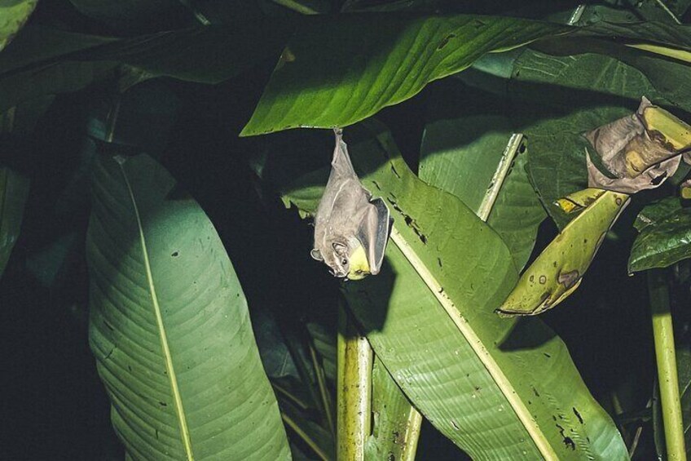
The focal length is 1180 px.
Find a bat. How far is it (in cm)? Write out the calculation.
Location: (349, 222)
Opposite edges: (338, 129), (356, 279)
Size in pixels = √((356 − 338)² + (279 − 129)²) = 151 px
True size ≈ 8.3 cm
Distance = focal length × true size ÷ size in pixels = 1180 × 8.3 ÷ 151 = 64.9 cm
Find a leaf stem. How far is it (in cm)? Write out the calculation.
Location: (666, 364)
Opposite edges: (656, 269), (675, 460)
Size in pixels = √((675 − 656)² + (460 − 269)²) = 192 px
True size ≈ 13.6 cm
Distance = focal length × true size ÷ size in pixels = 1180 × 13.6 ÷ 192 = 83.6 cm
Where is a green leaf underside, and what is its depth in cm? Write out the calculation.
Location: (376, 64)
Opposite edges: (244, 127), (565, 27)
Size in pixels = √((565 − 244)² + (127 − 27)²) = 336 px
True size ≈ 17.6 cm
Distance = focal length × true size ÷ size in pixels = 1180 × 17.6 ÷ 336 = 61.8 cm
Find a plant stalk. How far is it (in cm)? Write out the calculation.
Location: (352, 391)
Opposite edges: (342, 306), (354, 459)
Size in pixels = √((354 − 342)² + (459 − 306)²) = 153 px
True size ≈ 11.3 cm
Distance = focal length × true size ÷ size in pixels = 1180 × 11.3 ÷ 153 = 87.2 cm
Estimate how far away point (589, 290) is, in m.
1.119
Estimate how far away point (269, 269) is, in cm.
113.3
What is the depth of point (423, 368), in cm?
79.0
